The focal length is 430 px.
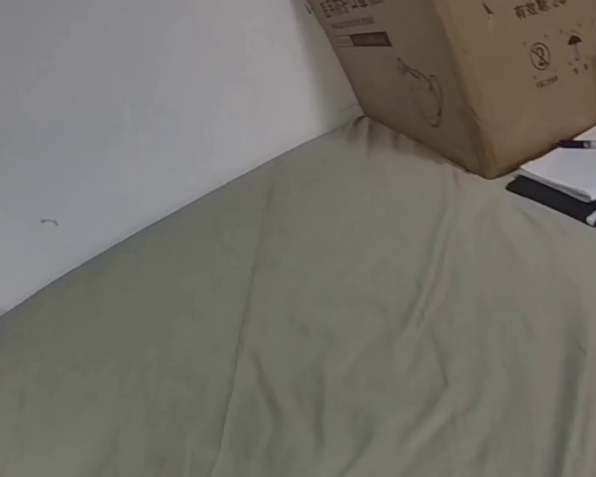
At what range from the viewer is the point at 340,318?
488 mm

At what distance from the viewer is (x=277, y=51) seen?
1.08 meters

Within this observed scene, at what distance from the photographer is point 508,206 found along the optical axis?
1.789ft

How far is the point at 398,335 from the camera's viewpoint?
431 millimetres

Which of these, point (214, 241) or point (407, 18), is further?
point (214, 241)

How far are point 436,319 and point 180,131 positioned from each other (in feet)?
2.91

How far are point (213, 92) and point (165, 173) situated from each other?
257 mm

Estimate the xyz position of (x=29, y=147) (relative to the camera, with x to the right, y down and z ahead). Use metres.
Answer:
(-0.717, -0.284, 1.012)

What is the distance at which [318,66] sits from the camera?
1118mm

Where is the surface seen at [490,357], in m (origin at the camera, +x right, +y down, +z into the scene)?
(0.179, 0.096, 0.362)

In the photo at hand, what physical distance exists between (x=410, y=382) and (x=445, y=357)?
0.136 feet

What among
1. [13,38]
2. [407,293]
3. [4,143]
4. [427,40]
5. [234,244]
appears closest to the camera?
[407,293]

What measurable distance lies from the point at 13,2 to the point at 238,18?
59.1 centimetres

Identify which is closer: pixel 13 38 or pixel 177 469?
pixel 177 469

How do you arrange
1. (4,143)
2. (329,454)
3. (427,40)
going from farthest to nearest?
(4,143), (427,40), (329,454)

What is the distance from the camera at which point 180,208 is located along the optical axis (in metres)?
1.15

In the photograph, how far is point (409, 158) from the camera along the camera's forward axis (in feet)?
2.63

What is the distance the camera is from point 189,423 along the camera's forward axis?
0.42 m

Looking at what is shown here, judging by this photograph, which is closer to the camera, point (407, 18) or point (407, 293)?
point (407, 293)

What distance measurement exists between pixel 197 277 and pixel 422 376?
46.2 centimetres

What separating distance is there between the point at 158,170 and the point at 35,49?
18.86 inches

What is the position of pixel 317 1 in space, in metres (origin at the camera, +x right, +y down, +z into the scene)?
(0.085, -0.566, 0.957)

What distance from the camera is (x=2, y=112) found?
0.95 metres
